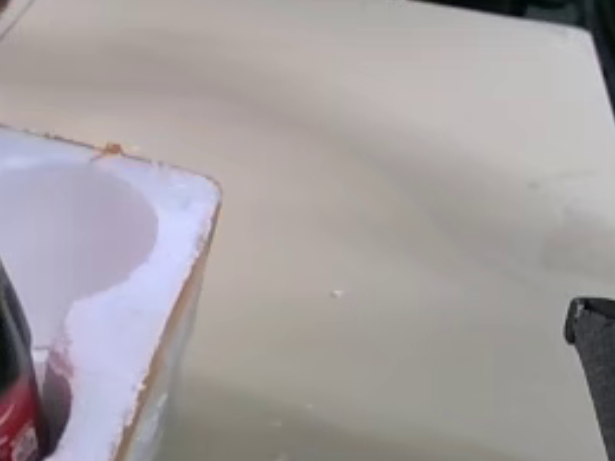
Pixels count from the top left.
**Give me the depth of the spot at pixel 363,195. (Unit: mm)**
509 millimetres.

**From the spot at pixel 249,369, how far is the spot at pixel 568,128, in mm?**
318 millimetres.

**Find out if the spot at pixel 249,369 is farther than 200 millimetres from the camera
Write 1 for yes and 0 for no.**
1

